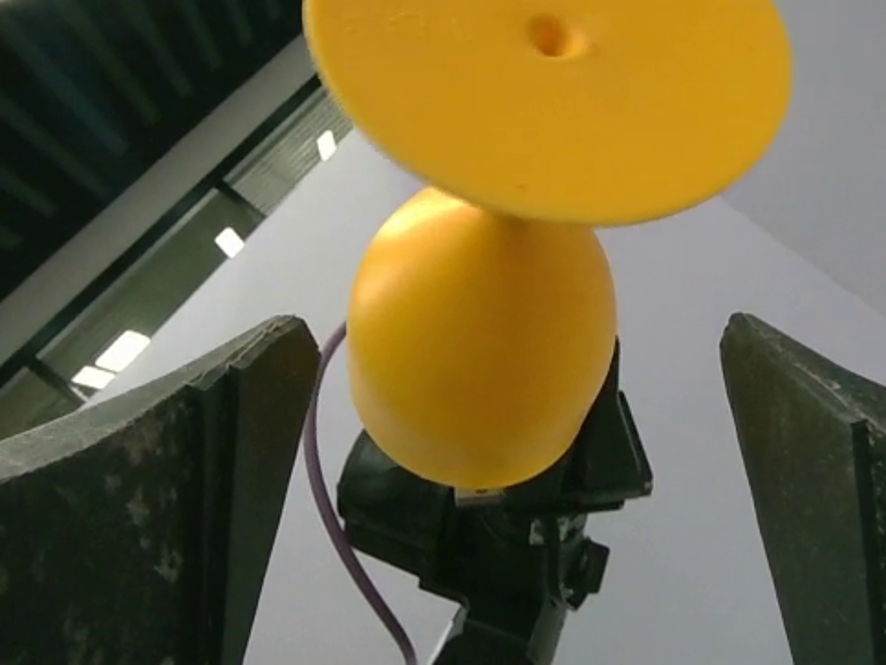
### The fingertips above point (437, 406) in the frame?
Yes.

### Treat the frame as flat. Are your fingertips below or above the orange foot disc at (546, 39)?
The fingertips appear below the orange foot disc at (546, 39) in the frame.

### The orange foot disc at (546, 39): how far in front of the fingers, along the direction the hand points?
The orange foot disc at (546, 39): 0.5 centimetres.

